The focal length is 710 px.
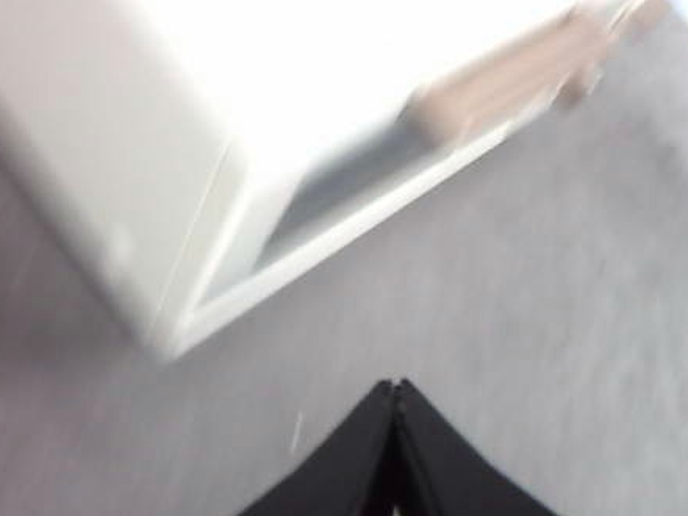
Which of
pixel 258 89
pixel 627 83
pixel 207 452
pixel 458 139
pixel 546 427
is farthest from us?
pixel 627 83

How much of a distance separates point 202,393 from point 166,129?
0.182m

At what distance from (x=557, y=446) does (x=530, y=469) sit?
0.028 m

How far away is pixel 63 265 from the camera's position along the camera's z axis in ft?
1.291

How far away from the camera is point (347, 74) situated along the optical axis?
0.807ft

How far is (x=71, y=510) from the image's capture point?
1.125 feet

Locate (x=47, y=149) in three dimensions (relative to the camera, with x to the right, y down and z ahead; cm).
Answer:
(-13.9, -5.1, 34.6)

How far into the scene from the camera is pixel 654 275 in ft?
1.826

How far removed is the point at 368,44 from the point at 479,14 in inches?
2.38

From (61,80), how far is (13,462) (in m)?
0.178

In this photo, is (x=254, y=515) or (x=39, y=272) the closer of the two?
(x=254, y=515)

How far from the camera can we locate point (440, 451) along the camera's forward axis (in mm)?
99

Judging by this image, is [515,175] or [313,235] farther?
[515,175]

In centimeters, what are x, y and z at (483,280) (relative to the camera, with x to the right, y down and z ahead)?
(9.8, 1.6, 49.2)

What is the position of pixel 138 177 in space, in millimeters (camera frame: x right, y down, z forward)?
(-80, -32, 285)

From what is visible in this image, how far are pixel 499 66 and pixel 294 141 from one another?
0.122 m

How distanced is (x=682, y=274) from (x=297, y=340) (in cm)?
34.1

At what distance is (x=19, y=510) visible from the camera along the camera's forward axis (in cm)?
33.6

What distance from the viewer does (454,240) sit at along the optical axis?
499mm

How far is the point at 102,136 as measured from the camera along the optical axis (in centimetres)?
29.3

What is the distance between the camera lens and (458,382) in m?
0.448

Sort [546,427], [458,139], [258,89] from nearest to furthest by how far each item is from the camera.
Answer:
[258,89] < [458,139] < [546,427]

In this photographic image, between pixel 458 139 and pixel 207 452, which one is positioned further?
pixel 207 452
